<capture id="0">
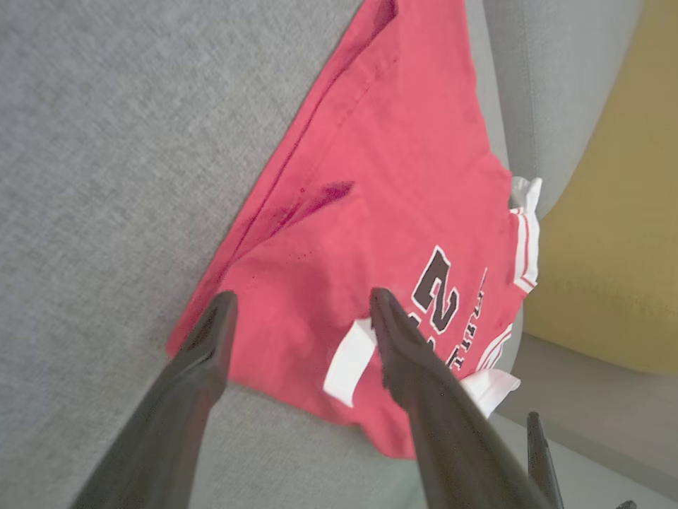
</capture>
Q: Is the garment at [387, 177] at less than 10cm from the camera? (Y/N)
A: N
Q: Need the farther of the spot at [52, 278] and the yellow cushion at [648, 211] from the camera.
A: The yellow cushion at [648, 211]
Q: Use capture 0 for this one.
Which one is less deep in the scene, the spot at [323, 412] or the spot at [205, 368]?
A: The spot at [205, 368]
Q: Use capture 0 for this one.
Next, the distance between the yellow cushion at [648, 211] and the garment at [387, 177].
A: 76.6cm
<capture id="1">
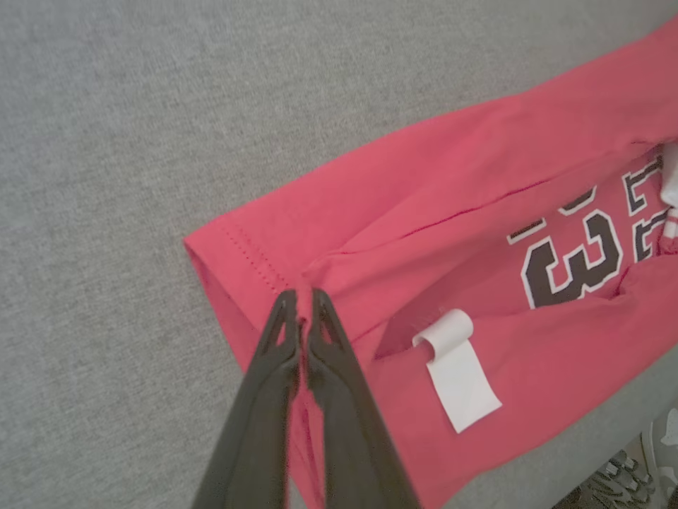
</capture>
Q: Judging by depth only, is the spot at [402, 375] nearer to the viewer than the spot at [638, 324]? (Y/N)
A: Y
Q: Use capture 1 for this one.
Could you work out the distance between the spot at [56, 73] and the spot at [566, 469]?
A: 33.5cm
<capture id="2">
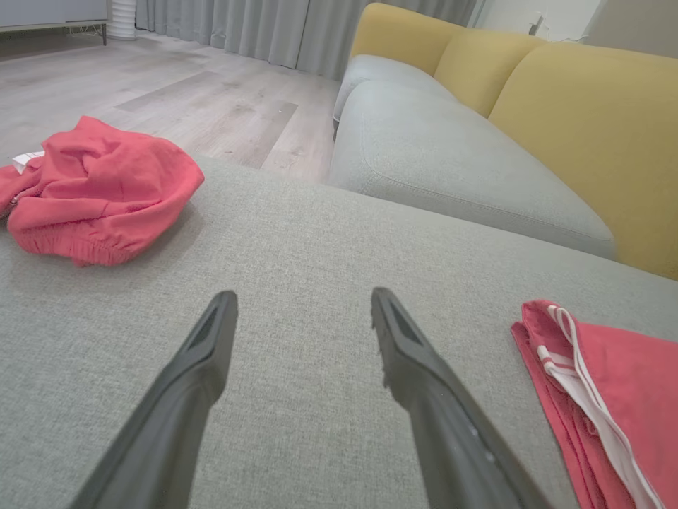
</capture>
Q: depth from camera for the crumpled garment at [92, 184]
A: 21.0cm
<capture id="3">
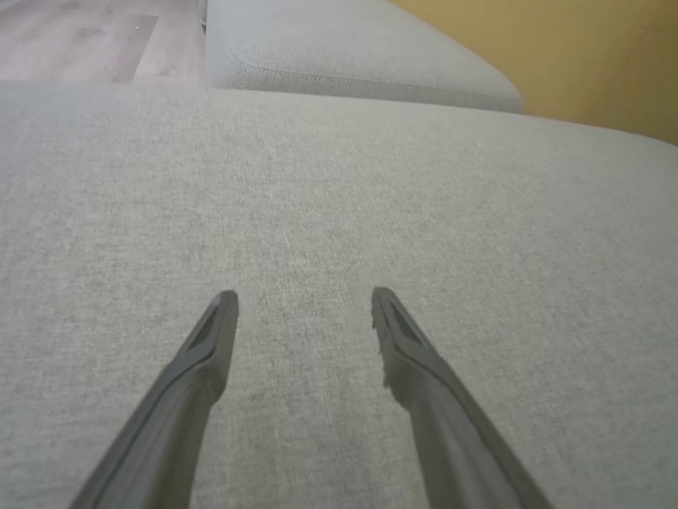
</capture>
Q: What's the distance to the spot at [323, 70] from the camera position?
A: 53.7cm
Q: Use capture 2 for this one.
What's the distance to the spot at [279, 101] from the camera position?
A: 224.6cm
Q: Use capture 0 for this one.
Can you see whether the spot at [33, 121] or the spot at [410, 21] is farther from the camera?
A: The spot at [410, 21]
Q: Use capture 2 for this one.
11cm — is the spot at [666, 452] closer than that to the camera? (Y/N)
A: N
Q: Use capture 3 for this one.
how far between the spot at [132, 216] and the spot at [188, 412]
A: 12.2cm
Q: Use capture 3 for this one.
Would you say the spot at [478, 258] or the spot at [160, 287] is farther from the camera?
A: The spot at [478, 258]
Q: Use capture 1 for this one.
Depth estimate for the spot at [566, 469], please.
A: 21.1cm
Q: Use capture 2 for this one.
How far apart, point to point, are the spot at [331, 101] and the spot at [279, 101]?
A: 50.6cm
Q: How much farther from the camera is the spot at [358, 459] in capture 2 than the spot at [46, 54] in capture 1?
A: 4.8cm
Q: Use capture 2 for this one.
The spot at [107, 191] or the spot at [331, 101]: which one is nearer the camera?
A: The spot at [107, 191]
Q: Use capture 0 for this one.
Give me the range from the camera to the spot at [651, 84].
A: 86.0cm
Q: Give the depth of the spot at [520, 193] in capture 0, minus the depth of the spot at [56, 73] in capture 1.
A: 26.0cm
